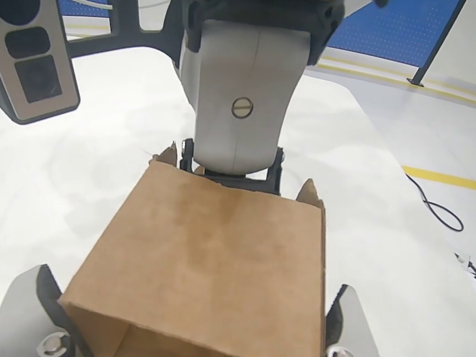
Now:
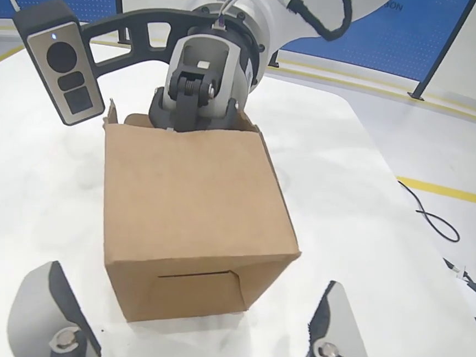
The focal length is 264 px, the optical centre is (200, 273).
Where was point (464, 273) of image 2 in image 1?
[469, 264]
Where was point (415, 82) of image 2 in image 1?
[414, 68]
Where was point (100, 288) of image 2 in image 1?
hidden
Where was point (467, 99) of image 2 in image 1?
[467, 84]
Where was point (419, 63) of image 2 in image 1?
[418, 48]
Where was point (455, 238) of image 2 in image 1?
[459, 227]
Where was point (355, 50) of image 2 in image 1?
[353, 36]
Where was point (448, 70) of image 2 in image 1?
[448, 55]
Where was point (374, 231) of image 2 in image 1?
[388, 234]
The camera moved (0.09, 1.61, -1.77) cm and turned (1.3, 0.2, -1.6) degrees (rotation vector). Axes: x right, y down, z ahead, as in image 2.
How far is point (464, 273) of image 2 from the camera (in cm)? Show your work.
Same point in image 1: (469, 264)
Lens distortion: too large to triangulate
Depth by eye: about 105.7 cm
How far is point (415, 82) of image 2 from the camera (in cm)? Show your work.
Same point in image 1: (414, 68)
Lens distortion: too large to triangulate
Depth by eye: about 243.1 cm
